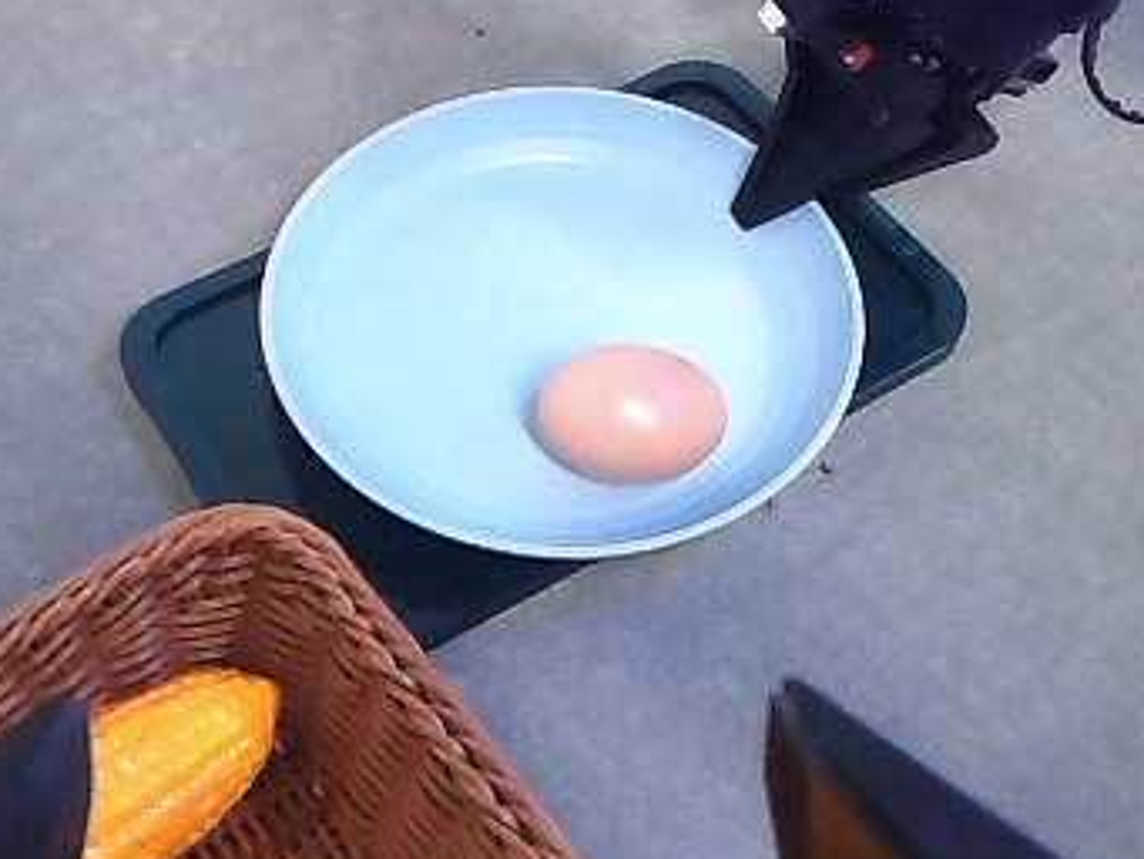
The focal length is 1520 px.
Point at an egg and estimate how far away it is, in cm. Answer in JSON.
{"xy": [632, 414], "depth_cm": 48.7}
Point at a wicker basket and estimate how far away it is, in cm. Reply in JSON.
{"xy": [444, 800], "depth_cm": 39.3}
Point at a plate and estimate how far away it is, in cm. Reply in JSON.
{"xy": [444, 276], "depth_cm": 55.8}
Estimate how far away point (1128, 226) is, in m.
0.58
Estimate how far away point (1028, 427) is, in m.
0.53
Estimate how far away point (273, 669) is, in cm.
44.0
